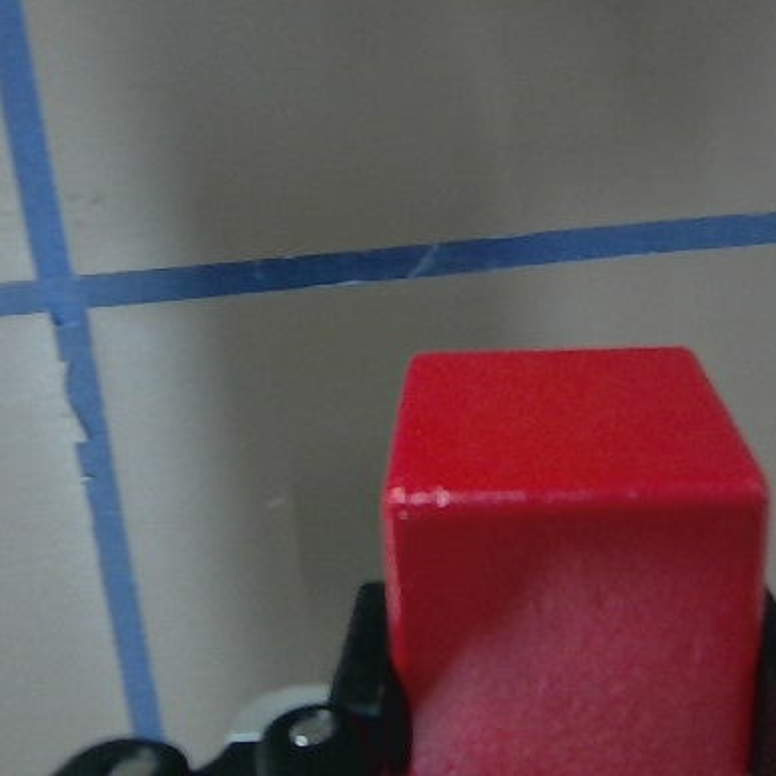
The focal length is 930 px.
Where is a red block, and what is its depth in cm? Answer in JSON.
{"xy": [576, 494], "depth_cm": 11.6}
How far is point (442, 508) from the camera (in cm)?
11.5
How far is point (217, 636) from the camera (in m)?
0.303
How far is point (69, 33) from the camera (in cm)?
24.4
